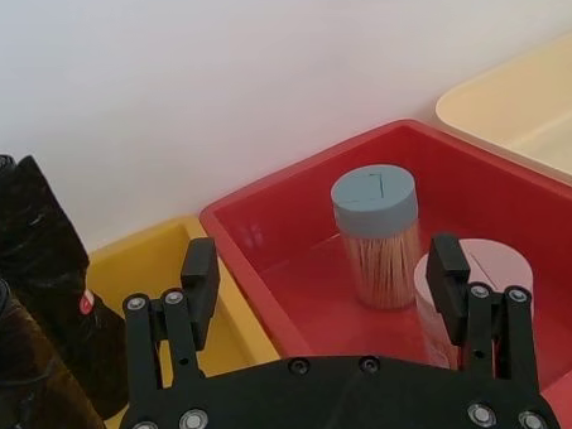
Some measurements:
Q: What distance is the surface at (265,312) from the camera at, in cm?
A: 24.2 cm, roughly.
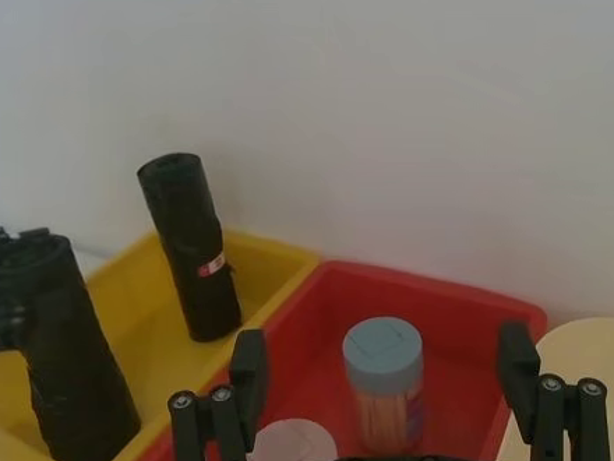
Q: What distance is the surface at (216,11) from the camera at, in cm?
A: 39.2 cm, roughly.
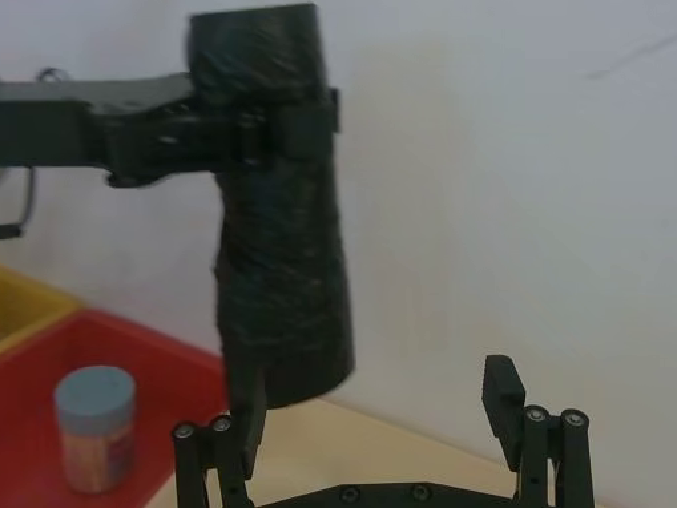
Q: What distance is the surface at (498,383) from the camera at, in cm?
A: 16.0 cm, roughly.
